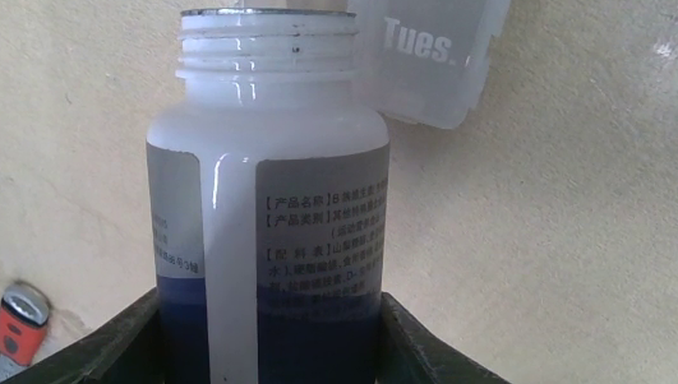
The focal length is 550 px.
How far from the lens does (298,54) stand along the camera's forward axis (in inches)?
3.82

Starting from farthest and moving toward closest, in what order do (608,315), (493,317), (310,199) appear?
(493,317) > (608,315) > (310,199)

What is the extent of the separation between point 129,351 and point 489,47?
4.15 inches

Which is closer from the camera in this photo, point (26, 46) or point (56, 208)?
point (26, 46)

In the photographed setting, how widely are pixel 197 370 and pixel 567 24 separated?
0.360 ft

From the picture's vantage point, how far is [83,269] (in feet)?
0.987

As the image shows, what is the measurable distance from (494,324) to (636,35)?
0.117 m

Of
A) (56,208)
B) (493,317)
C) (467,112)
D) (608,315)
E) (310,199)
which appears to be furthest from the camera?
(56,208)

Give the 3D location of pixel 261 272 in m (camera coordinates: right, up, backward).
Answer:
(-0.014, -0.015, -0.099)

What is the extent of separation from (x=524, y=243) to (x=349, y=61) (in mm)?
98

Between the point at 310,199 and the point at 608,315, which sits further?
the point at 608,315

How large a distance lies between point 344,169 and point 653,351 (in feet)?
0.480

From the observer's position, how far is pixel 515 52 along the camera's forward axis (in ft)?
0.445

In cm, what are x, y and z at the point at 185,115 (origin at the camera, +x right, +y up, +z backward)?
(-2.8, 1.4, -10.0)

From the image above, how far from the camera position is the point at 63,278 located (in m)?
0.319

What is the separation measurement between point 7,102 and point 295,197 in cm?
18.5

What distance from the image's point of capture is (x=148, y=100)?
0.190 meters

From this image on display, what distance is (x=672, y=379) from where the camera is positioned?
19.2cm

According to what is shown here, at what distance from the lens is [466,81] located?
0.143 metres

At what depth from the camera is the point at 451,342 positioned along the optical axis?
0.733ft

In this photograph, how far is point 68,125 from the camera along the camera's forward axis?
21.7 centimetres

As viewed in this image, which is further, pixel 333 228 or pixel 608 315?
pixel 608 315

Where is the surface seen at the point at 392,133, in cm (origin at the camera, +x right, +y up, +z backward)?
(1.5, 1.7, -16.4)
